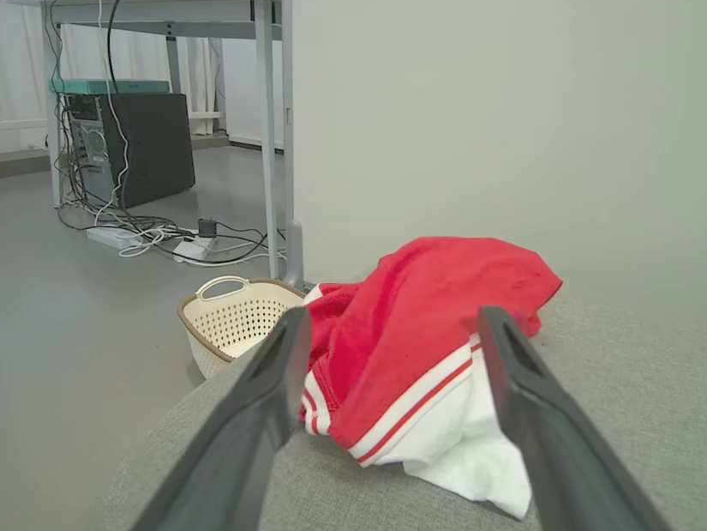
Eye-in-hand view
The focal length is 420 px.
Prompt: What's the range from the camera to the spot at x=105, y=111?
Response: Around 161.3 centimetres.

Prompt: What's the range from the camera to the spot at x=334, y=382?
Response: Around 26.0 centimetres.

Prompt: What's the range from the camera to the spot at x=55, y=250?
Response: Around 145.8 centimetres.

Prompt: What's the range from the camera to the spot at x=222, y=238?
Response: Around 157.1 centimetres.

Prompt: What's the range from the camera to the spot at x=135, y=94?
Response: Around 169.4 centimetres.

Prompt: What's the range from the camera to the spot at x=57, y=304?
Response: Around 115.8 centimetres.

